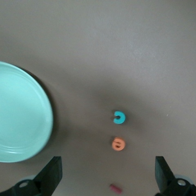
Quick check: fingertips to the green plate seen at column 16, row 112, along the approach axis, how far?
157 millimetres.

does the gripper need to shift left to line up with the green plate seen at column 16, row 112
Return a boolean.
True

